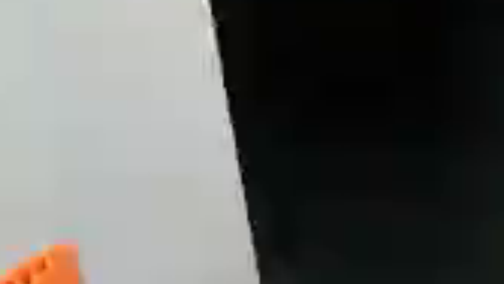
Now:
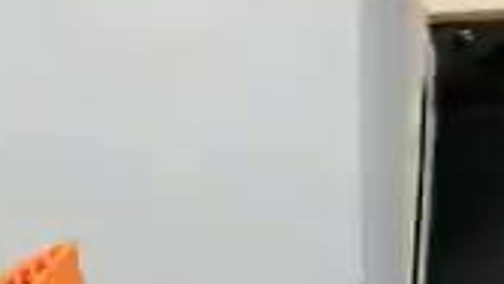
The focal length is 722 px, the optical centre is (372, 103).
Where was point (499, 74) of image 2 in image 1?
out of view
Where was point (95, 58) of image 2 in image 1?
[78, 24]
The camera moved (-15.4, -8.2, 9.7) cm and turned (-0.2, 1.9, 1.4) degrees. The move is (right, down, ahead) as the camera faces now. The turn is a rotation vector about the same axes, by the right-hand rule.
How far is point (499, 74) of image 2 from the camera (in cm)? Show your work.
Match in image 1: out of view, so can't triangulate
Estimated depth ≈ 34.8 cm
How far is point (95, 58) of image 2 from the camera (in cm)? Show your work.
Match in image 1: (78, 24)
Lens distortion: small
Without the rotation = (78, 24) rotated by (0.2, -1.9, -1.4) degrees = (48, 28)
Parallax in x = 48 - 95 = -47 px
Pixels from centre = 48 - 372 = -324 px
Depth = (focal length × move right - pixels from centre × move ahead) / parallax = (722 × (-15.4) - (-324) × 9.7) / (-47) = (-11118.8 - (-3142.8)) / (-47) = -7976 / (-47) = 169.7 cm
